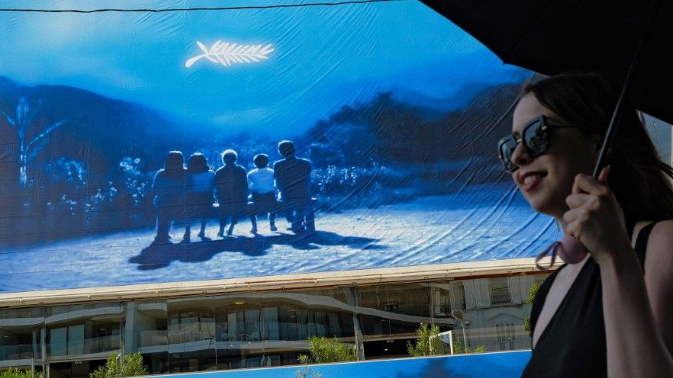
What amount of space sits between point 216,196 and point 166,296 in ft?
11.1

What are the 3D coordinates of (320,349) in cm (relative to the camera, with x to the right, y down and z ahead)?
(-42, 413, 2839)

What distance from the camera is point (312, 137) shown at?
3212 centimetres

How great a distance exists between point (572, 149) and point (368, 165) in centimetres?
3002

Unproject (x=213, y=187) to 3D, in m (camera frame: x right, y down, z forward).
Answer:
(-3.54, -0.03, 31.68)

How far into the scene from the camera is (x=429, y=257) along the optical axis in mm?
30611

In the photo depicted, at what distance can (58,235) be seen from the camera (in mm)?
30994

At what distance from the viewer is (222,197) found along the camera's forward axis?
31.5 metres

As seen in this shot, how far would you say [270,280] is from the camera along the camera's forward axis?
2988cm

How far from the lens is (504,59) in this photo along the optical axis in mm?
2961

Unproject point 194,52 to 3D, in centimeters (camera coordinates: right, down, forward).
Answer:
(-428, -412, 3316)

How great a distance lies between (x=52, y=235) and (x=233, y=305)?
5575 millimetres

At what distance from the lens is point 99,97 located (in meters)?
32.6

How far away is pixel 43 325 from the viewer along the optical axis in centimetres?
3014

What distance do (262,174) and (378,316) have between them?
5.32 meters

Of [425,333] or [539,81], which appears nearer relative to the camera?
[539,81]

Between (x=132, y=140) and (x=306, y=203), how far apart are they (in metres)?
5.45

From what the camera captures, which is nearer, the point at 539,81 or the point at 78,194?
the point at 539,81

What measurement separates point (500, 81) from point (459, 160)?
2787mm

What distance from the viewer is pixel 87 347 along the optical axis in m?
29.8
